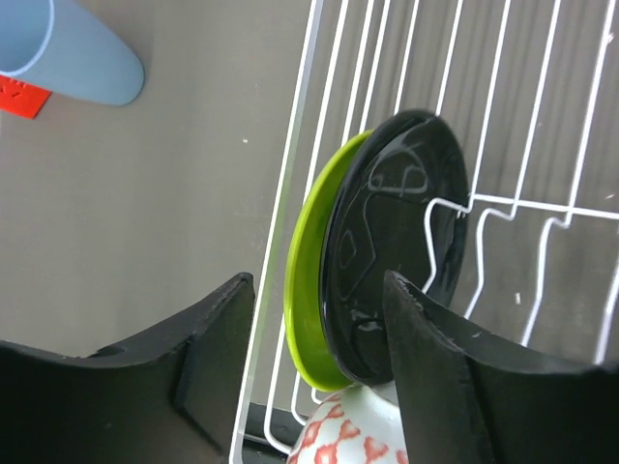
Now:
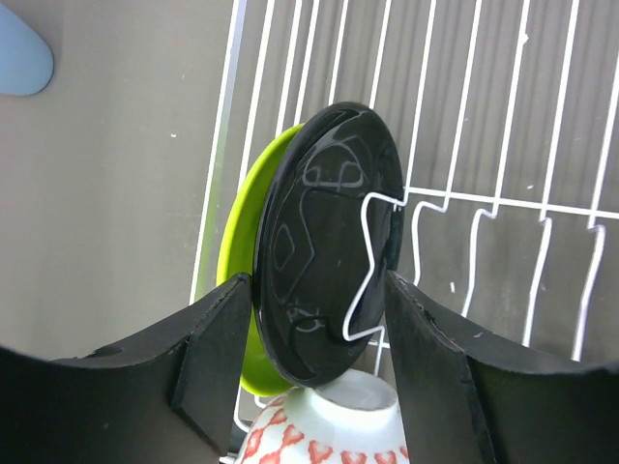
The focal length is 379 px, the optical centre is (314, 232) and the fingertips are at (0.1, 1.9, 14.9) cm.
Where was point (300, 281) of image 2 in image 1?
[361, 283]
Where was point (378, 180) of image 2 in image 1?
[443, 186]
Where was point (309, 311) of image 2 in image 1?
[367, 313]
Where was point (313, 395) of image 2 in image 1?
[370, 394]
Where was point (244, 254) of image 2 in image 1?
[310, 255]
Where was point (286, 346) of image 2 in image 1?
[348, 344]
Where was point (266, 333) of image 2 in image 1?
[329, 330]
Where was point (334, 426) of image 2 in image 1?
[389, 425]
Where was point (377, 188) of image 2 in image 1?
[441, 193]
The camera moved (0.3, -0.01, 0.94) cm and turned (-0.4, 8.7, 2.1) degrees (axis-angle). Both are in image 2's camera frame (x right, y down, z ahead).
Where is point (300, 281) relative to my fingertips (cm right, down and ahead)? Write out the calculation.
In image 1: (361, 283)
Lens distortion: small
Without the rotation = (361, 283) rotated by (0.4, -8.7, -2.1) degrees = (305, 279)
Parallax in x = 305 - 300 = 5 px, too small to triangulate
Depth by eye ≈ 17.2 cm
Right of the camera = (x - centre x) × depth / focal length = (300 - 314) × 17.2 / 379 = -0.6 cm
Down from the camera = (y - centre y) × depth / focal length = (281 - 232) × 17.2 / 379 = 2.2 cm
Offset = (right, down, depth) - fingertips = (-0.6, 2.2, 17.2) - (0.1, 1.9, 14.9) = (-0.7, 0.3, 2.3) cm
Would closing now pinch that exact spot? no
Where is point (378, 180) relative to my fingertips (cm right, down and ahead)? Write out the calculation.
In image 1: (443, 186)
Lens distortion: small
Without the rotation = (443, 186) rotated by (0.4, -8.7, -2.1) degrees = (380, 182)
Parallax in x = 380 - 378 = 2 px, too small to triangulate
Depth by eye ≈ 20.5 cm
Right of the camera = (x - centre x) × depth / focal length = (378 - 314) × 20.5 / 379 = 3.5 cm
Down from the camera = (y - centre y) × depth / focal length = (180 - 232) × 20.5 / 379 = -2.8 cm
Offset = (right, down, depth) - fingertips = (3.5, -2.8, 20.5) - (0.1, 1.9, 14.9) = (3.4, -4.7, 5.6) cm
Would closing now pinch that exact spot? no
